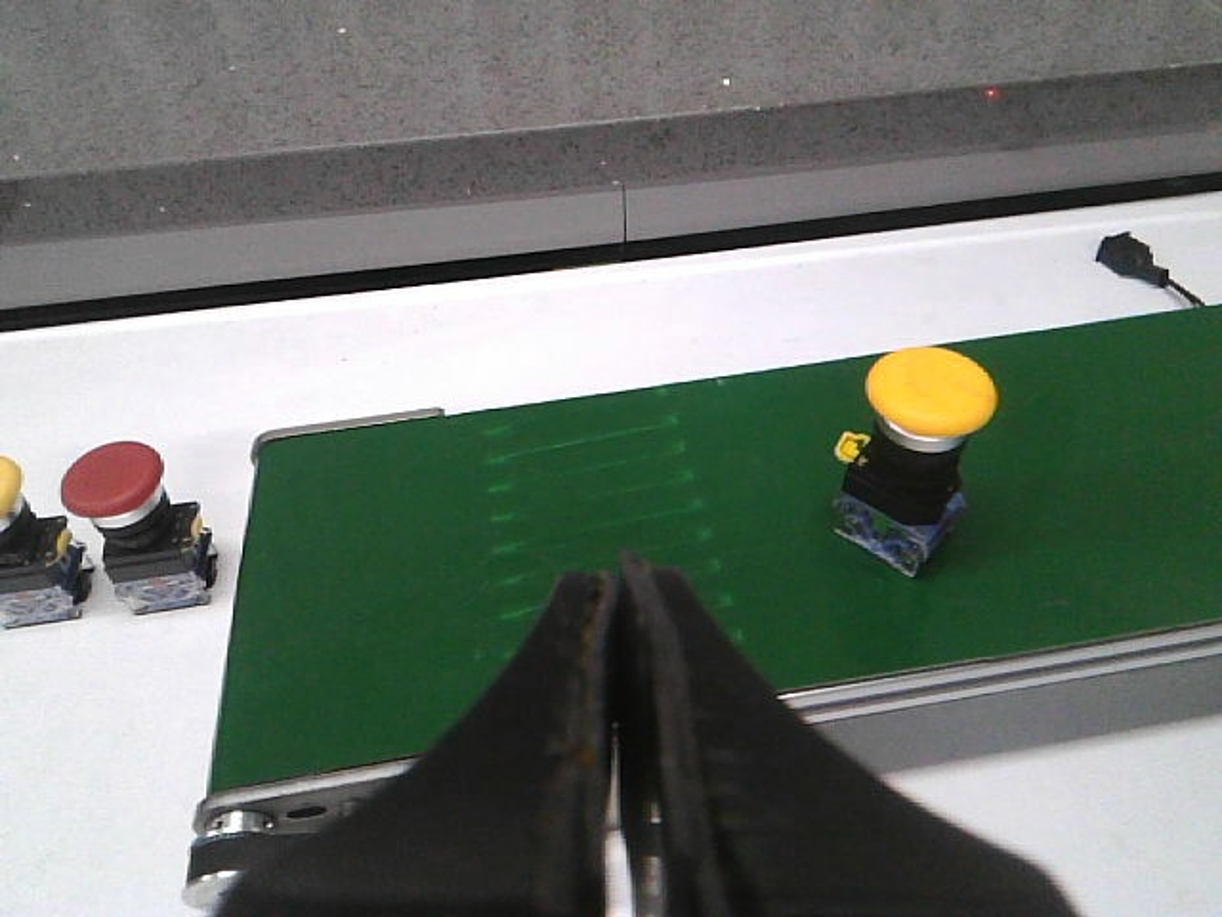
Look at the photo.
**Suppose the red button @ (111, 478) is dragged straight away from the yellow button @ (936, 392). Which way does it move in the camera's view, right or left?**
left

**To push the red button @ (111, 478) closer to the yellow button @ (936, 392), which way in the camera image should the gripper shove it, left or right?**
right

